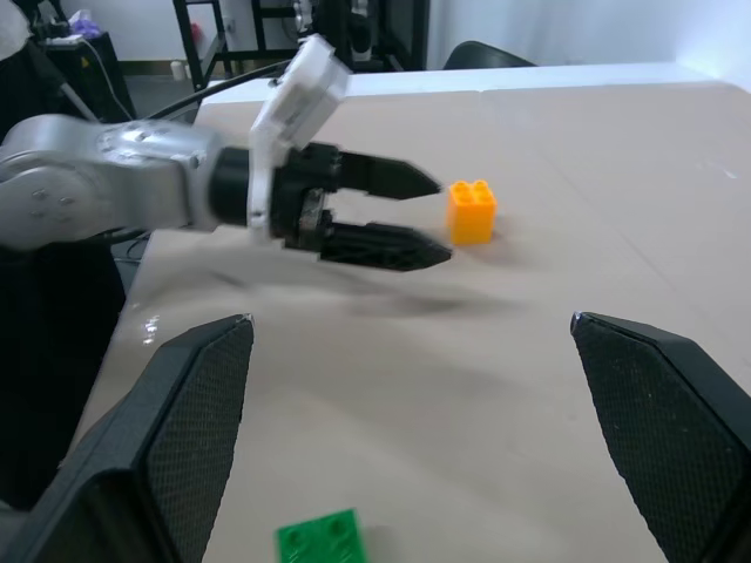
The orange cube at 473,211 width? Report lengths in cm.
approx. 3.6cm

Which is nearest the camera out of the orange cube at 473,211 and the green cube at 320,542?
the green cube

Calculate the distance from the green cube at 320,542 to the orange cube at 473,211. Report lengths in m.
approx. 0.249m

